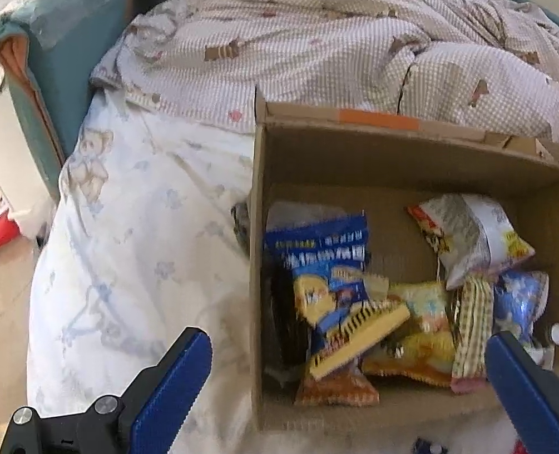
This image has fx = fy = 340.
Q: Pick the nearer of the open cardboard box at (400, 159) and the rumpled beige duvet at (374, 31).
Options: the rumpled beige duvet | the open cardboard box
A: the open cardboard box
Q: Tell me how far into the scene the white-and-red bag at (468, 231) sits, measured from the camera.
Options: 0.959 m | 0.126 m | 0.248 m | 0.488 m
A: 0.248 m
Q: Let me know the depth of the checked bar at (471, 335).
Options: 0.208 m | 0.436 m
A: 0.208 m
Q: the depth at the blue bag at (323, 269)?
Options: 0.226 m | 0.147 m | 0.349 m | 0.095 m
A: 0.226 m
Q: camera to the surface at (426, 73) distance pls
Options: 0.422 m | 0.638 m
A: 0.422 m
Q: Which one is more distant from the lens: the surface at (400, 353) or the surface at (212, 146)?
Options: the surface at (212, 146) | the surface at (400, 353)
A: the surface at (212, 146)
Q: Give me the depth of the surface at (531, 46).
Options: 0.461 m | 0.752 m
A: 0.461 m
